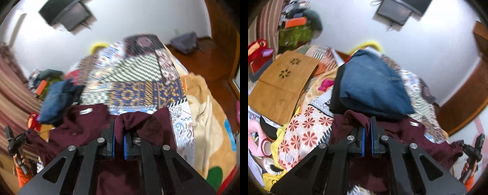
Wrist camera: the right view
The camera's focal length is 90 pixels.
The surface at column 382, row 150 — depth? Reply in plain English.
That's 0.066 m.
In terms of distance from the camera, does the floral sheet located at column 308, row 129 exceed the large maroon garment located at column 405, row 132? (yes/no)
no
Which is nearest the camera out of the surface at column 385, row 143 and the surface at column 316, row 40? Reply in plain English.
the surface at column 385, row 143
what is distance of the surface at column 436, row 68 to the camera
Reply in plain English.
It's roughly 1.261 m from the lens.
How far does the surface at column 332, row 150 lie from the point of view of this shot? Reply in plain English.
Looks like 0.062 m.
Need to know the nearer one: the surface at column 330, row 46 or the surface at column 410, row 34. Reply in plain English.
the surface at column 410, row 34
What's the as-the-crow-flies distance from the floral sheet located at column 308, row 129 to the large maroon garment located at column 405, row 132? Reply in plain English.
That's roughly 0.294 m.
